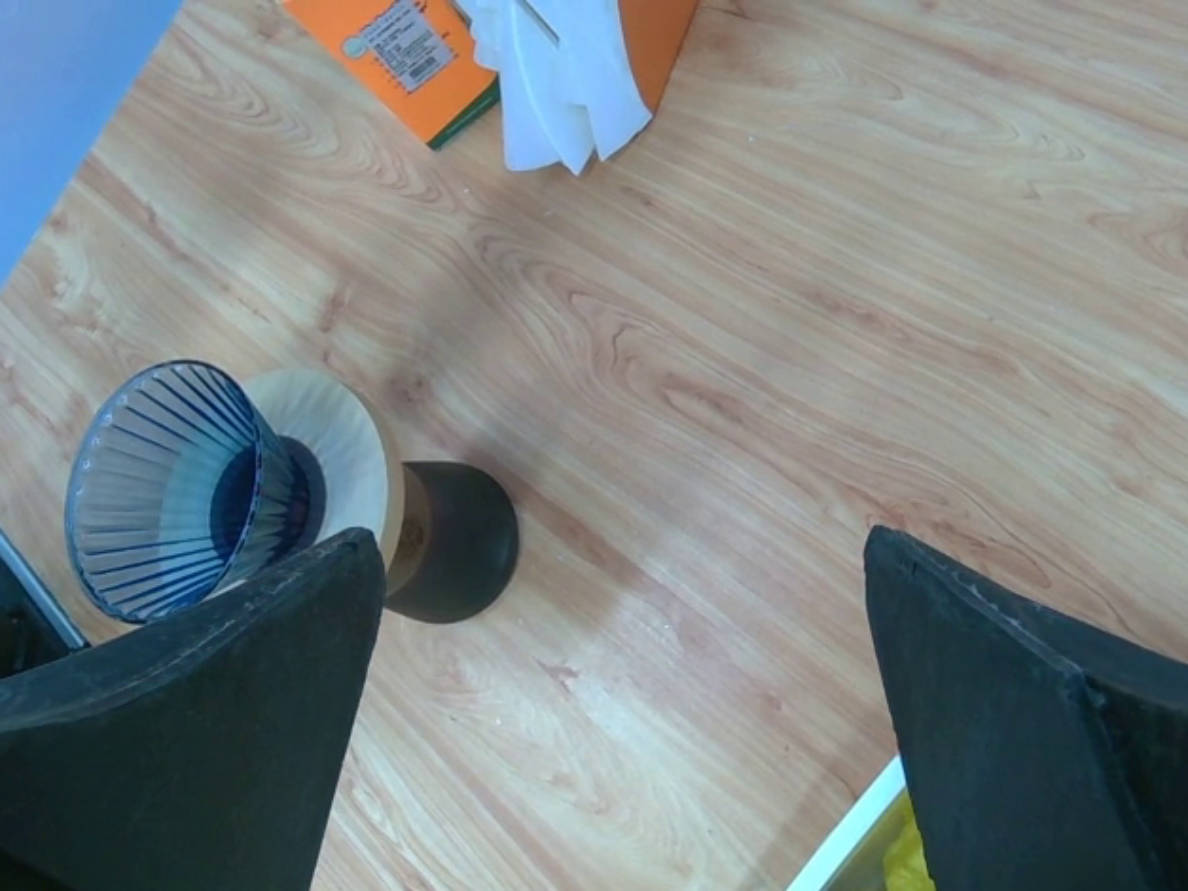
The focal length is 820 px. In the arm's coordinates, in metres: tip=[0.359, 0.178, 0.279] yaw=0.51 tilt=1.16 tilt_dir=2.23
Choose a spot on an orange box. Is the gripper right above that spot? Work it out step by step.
Orange box: pixel (395, 38)
Spot straight below the gripper: (796, 622)
Offset right in the picture ≈ -0.187 m
Offset up in the picture ≈ 0.314 m
Picture right, in the arm's axes = (cos(yaw), sin(yaw)) = (cos(0.51), sin(0.51)) = (0.873, 0.488)
Picture up, in the arm's axes = (-sin(yaw), cos(yaw)) = (-0.488, 0.873)
Move = offset right * picture right + offset up * picture up = -0.187 * (0.873, 0.488) + 0.314 * (-0.488, 0.873) = (-0.316, 0.183) m
New position = tip + move = (0.359, 0.178) + (-0.316, 0.183) = (0.043, 0.361) m
Distance to move = sqrt((-0.316)^2 + 0.183^2) = 0.365 m
Lined up (within 0.02 m)? 0.365 >= 0.02, so no
